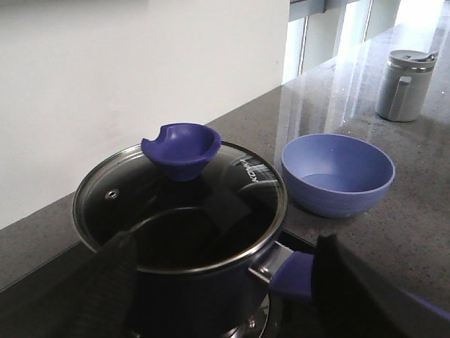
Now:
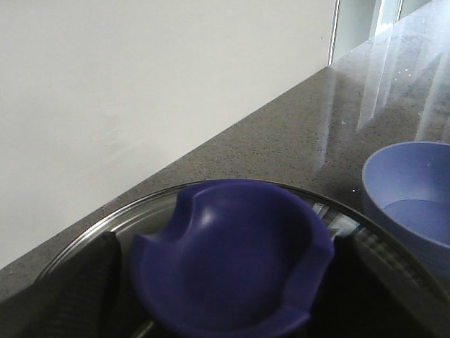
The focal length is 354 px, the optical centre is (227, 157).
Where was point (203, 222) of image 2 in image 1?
[172, 138]
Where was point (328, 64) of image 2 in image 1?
[282, 83]
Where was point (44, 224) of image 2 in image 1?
[62, 185]
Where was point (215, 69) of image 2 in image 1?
[189, 82]
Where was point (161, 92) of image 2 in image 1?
[149, 95]
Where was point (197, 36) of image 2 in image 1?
[176, 57]
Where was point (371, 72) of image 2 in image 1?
[315, 90]
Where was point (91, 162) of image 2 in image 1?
[98, 142]
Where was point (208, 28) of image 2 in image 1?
[184, 52]
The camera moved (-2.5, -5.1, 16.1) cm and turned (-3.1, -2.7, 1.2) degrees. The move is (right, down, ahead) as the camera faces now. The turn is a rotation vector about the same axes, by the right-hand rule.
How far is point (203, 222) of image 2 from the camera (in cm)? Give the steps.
In image 1: (172, 138)
Lens distortion: small
With the camera's turn undone = (172, 138) rotated by (3.1, 2.7, -1.2) degrees = (188, 120)
Shift in y = 120 − 222 = -102 px
Pixels from centre = 120 − 157 = -37 px
Depth = (focal length × move down − pixels from centre × move ahead) ÷ shift = (354 × (-5.1) − (-37) × 16.1) ÷ (-102) = (-1805.4 − (-595.7)) ÷ (-102) = -1209.7 ÷ (-102) = 11.9 cm
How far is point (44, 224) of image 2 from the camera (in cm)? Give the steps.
In image 1: (62, 185)
Lens distortion: small
With the camera's turn undone = (62, 185) rotated by (3.1, 2.7, -1.2) degrees = (83, 169)
Shift in y = 169 − 224 = -55 px
Pixels from centre = 169 − 157 = 12 px
Depth = (focal length × move down − pixels from centre × move ahead) ÷ shift = (354 × (-5.1) − 12 × 16.1) ÷ (-55) = (-1805.4 − 193.2) ÷ (-55) = -1998.6 ÷ (-55) = 36.3 cm
